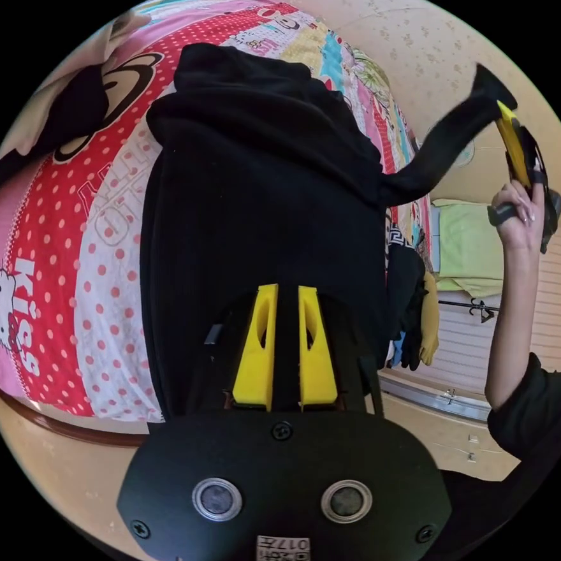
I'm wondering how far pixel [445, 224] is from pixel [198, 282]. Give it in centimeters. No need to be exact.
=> ~262 cm
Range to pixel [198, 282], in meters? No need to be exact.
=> ~0.18 m
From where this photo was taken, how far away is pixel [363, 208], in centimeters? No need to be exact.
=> ~35 cm
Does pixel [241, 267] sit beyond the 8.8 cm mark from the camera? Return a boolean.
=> true
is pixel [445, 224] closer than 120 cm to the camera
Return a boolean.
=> false
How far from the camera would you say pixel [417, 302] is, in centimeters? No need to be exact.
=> ~59 cm
